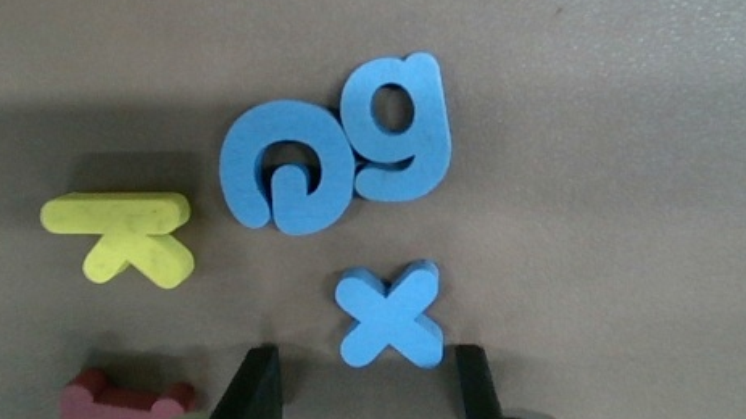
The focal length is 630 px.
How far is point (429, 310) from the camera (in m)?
0.15
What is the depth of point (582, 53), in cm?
14.4
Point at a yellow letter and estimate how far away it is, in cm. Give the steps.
Location: (123, 236)
Edges: (117, 192), (117, 274)
Size in pixels = 274 − 192 = 82 px
Actual size ≈ 2.0 cm
Distance from the camera = focal length × actual size / size in pixels = 630 × 2.0 / 82 = 15.4 cm
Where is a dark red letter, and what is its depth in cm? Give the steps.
Location: (123, 405)
Edges: (60, 403), (192, 406)
Size in pixels = √((192 − 60)² + (406 − 403)²) = 132 px
Actual size ≈ 3.3 cm
Distance from the camera = focal length × actual size / size in pixels = 630 × 3.3 / 132 = 15.8 cm
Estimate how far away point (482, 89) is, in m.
0.15
